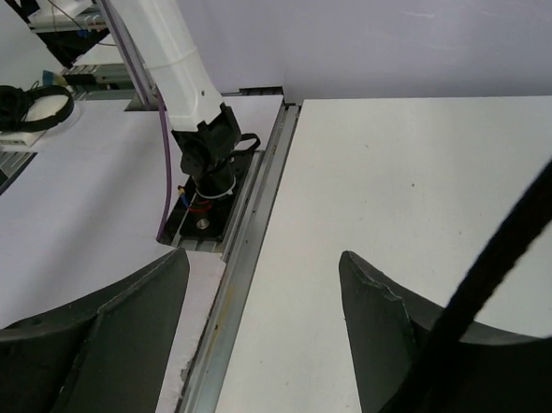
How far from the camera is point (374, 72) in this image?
0.735m

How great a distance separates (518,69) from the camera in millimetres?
673

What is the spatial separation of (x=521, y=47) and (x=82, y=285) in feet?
2.702

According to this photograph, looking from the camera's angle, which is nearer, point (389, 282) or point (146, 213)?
point (389, 282)

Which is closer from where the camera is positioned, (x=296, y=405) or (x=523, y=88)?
(x=296, y=405)

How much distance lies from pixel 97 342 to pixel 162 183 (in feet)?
1.996

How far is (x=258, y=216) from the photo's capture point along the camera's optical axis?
57.2 cm

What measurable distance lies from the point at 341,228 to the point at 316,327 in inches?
6.06

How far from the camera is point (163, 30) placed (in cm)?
40.7

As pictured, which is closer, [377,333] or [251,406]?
[377,333]

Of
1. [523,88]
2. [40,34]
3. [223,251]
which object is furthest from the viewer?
[40,34]

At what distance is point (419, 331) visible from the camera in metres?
0.072

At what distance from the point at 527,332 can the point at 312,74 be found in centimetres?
59.3

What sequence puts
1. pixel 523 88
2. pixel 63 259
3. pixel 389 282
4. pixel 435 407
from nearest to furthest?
pixel 435 407, pixel 389 282, pixel 63 259, pixel 523 88

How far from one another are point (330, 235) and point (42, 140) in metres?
0.696

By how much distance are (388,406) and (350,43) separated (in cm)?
72.6

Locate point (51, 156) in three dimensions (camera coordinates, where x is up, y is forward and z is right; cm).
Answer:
(10.6, 77.7, -47.4)

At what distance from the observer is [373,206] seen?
1.779 ft

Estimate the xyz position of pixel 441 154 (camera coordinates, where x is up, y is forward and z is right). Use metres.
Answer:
(0.085, 0.598, 0.271)

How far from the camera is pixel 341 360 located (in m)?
0.393

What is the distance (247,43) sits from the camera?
0.747m

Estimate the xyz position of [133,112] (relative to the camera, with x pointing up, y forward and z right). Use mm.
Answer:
(216, 851, -329)

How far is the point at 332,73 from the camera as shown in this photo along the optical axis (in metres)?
0.757
